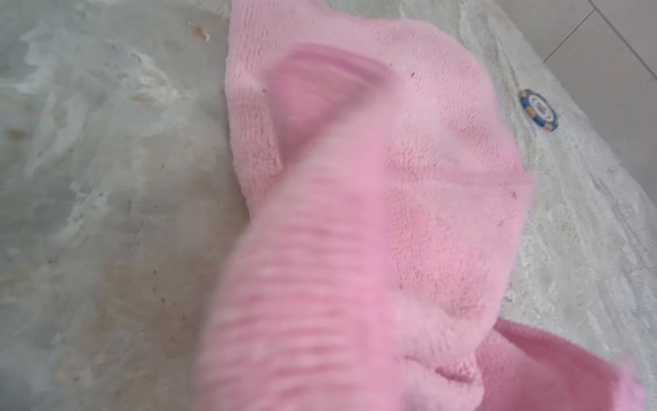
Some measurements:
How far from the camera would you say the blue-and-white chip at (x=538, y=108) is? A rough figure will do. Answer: The distance between the lens and the blue-and-white chip at (x=538, y=108) is 29 cm.
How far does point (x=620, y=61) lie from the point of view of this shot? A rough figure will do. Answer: The distance from the camera to point (x=620, y=61) comes out to 34 cm.
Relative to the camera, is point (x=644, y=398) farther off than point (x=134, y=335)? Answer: Yes
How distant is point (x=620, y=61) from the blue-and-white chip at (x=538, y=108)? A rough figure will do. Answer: The blue-and-white chip at (x=538, y=108) and point (x=620, y=61) are 14 cm apart.
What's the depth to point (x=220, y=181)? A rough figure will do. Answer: The camera sees point (x=220, y=181) at a depth of 14 cm.
